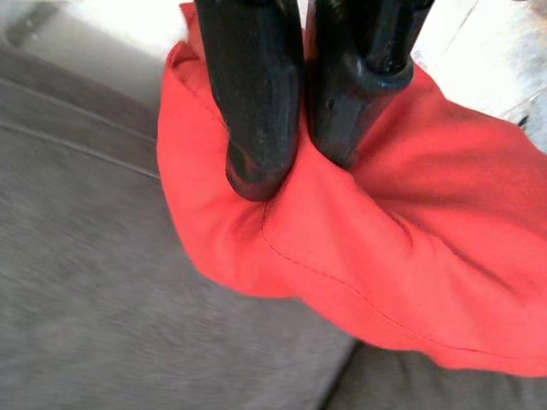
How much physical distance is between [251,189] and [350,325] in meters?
0.06

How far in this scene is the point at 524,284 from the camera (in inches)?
4.45

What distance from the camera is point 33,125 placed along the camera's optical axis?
19.4 centimetres

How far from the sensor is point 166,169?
0.11 metres

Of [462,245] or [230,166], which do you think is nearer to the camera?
[230,166]

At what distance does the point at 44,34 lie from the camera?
0.49 metres

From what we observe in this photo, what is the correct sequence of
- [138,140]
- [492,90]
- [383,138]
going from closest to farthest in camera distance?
[383,138] < [138,140] < [492,90]

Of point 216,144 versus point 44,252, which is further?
point 44,252

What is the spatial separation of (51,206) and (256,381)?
179 millimetres

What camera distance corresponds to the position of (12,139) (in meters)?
0.18

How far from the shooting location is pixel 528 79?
2.317 ft

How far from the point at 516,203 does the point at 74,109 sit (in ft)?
0.82

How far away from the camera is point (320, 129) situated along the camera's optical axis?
0.07 metres

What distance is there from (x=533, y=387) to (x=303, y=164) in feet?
0.72

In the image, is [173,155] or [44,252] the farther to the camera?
[44,252]

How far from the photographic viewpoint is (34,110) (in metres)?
0.20

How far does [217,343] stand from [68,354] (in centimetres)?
8.5

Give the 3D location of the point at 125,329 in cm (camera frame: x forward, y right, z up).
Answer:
(19.5, -8.8, -7.4)

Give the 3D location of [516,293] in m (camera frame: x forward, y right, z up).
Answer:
(0.112, 0.080, -0.030)

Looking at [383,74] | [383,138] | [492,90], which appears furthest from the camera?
[492,90]

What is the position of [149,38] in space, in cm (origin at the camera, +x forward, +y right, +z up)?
(51.3, -19.4, 25.0)

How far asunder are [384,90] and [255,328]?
204 millimetres

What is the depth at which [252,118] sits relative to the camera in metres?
0.06
